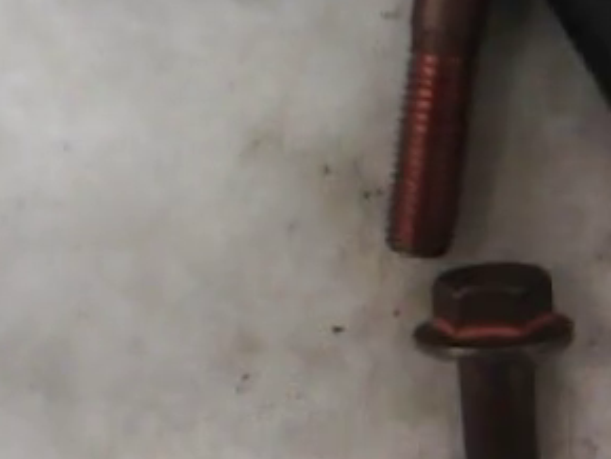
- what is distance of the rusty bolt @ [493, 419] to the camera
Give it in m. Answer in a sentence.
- The rusty bolt @ [493, 419] appears at a camera distance of 0.130 m.
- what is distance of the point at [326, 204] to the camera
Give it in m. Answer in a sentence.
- The point at [326, 204] appears at a camera distance of 0.141 m.
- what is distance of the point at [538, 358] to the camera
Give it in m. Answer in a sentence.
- The point at [538, 358] appears at a camera distance of 0.137 m.
